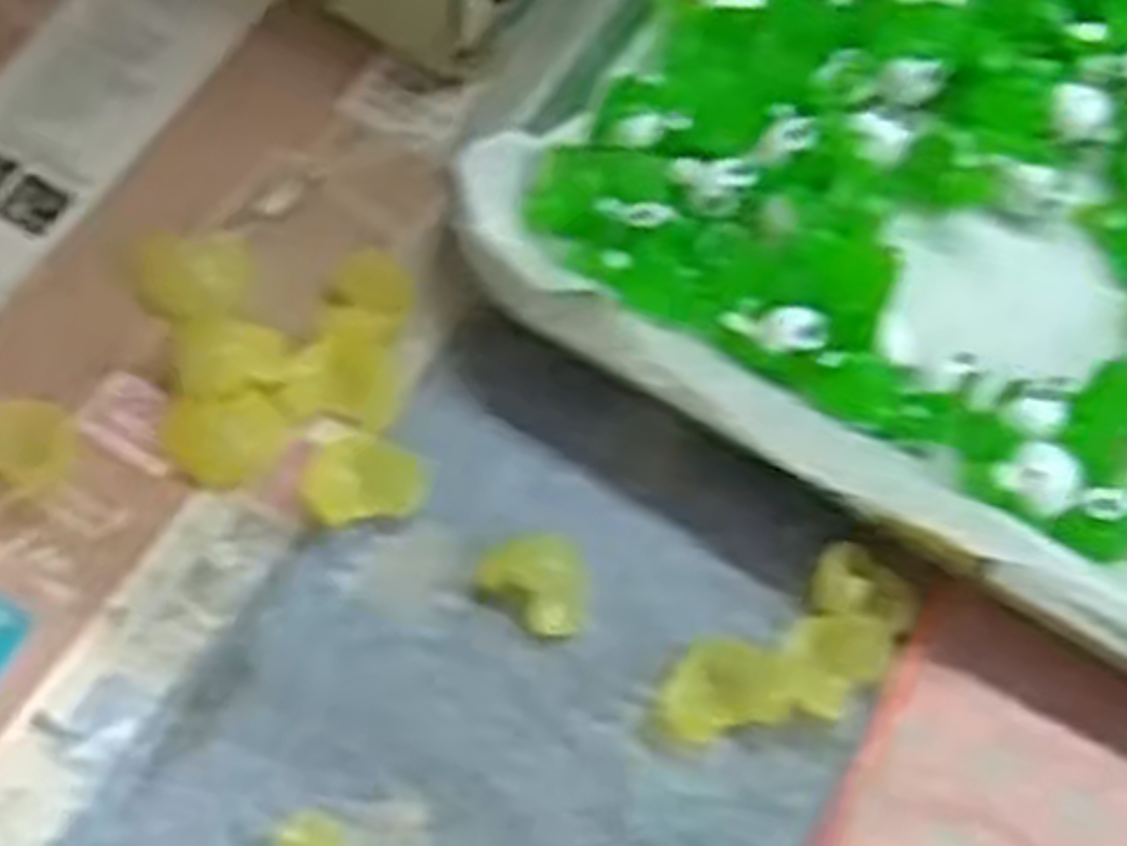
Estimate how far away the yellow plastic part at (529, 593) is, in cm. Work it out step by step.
Edge pixels: (471, 584), (588, 584)
Real size ≈ 2.3 cm
Apparent size = 588 - 471 = 117 px
Focal length ≈ 1790 px
Depth = focal length × real size / apparent size = 1790 × 2.3 / 117 = 35.2 cm
